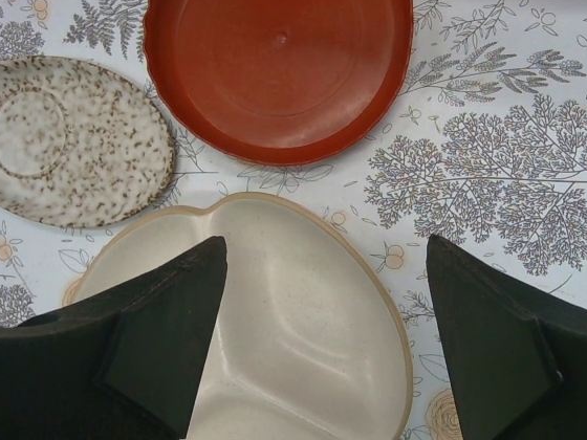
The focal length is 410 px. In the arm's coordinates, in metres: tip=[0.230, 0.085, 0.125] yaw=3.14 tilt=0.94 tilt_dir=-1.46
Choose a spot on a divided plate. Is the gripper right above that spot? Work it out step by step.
Divided plate: pixel (309, 361)
Going straight down, the gripper lands at: (357, 233)
Gap right in the picture ≈ -0.026 m
Gap up in the picture ≈ -0.075 m
Picture right, in the arm's axes = (cos(yaw), sin(yaw)) = (cos(3.14), sin(3.14)) = (-1.000, 0.002)
Picture up, in the arm's axes = (-sin(yaw), cos(yaw)) = (-0.002, -1.000)
Move = gap right * picture right + gap up * picture up = -0.026 * (-1.000, 0.002) + (-0.075) * (-0.002, -1.000) = (0.026, 0.075) m
Target = tip + move = (0.230, 0.085) + (0.026, 0.075) = (0.256, 0.160) m
Length of the move = sqrt(0.026^2 + 0.075^2) = 0.079 m
Lined up (within 0.02 m)? 0.079 >= 0.02, so no
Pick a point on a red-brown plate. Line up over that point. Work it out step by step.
Red-brown plate: pixel (279, 37)
Going straight down, the gripper lands at: (357, 233)
Gap right in the picture ≈ -0.049 m
Gap up in the picture ≈ 0.130 m
Picture right, in the arm's axes = (cos(yaw), sin(yaw)) = (cos(3.14), sin(3.14)) = (-1.000, 0.002)
Picture up, in the arm's axes = (-sin(yaw), cos(yaw)) = (-0.002, -1.000)
Move = gap right * picture right + gap up * picture up = -0.049 * (-1.000, 0.002) + 0.130 * (-0.002, -1.000) = (0.049, -0.130) m
Target = tip + move = (0.230, 0.085) + (0.049, -0.130) = (0.279, -0.045) m
Length of the move = sqrt(0.049^2 + (-0.130)^2) = 0.139 m
Already lined up (within 0.02 m)? 0.139 >= 0.02, so no
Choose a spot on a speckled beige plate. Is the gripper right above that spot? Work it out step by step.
Speckled beige plate: pixel (83, 146)
Going straight down, the gripper lands at: (357, 233)
Gap right in the picture ≈ -0.190 m
Gap up in the picture ≈ 0.061 m
Picture right, in the arm's axes = (cos(yaw), sin(yaw)) = (cos(3.14), sin(3.14)) = (-1.000, 0.002)
Picture up, in the arm's axes = (-sin(yaw), cos(yaw)) = (-0.002, -1.000)
Move = gap right * picture right + gap up * picture up = -0.190 * (-1.000, 0.002) + 0.061 * (-0.002, -1.000) = (0.190, -0.061) m
Target = tip + move = (0.230, 0.085) + (0.190, -0.061) = (0.420, 0.024) m
Length of the move = sqrt(0.190^2 + (-0.061)^2) = 0.200 m
Lined up (within 0.02 m)? 0.200 >= 0.02, so no
